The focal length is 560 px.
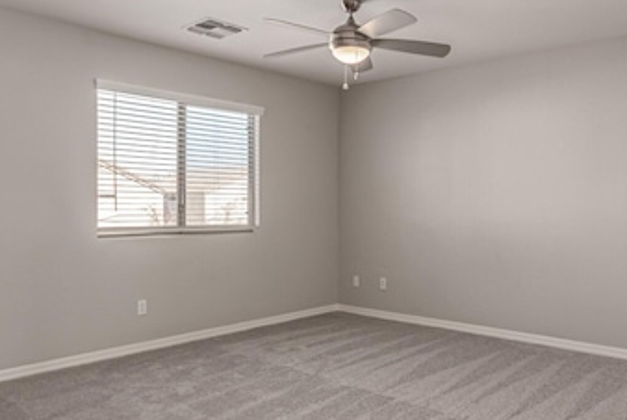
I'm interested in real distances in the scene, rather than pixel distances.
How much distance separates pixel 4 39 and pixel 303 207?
307 cm

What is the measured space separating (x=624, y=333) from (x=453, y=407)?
1.92 meters

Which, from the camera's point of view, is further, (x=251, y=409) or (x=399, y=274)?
(x=399, y=274)

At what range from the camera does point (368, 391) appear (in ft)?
11.8

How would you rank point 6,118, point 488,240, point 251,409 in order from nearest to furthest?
1. point 251,409
2. point 6,118
3. point 488,240

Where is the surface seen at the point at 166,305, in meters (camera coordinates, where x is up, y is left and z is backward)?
(-0.82, 1.24, -4.96)

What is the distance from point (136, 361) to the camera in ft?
14.6

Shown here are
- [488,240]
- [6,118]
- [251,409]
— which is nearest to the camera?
[251,409]

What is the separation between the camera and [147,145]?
490cm

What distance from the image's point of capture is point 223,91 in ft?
17.6

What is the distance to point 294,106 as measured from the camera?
5.95 meters

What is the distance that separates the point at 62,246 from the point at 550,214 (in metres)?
3.93

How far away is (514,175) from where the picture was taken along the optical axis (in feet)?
16.1

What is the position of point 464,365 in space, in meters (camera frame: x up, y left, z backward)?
(-1.17, -1.15, -4.14)

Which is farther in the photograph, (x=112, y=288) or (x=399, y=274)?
(x=399, y=274)

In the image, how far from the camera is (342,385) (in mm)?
3732

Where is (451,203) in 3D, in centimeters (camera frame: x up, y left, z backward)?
(7, -138, -539)

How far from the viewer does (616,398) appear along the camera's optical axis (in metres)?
3.32

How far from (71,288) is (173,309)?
89 centimetres

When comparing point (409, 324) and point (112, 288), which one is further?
point (409, 324)

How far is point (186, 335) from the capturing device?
5.09 metres

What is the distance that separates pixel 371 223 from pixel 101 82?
2999 mm

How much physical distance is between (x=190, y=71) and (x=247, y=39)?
726 mm
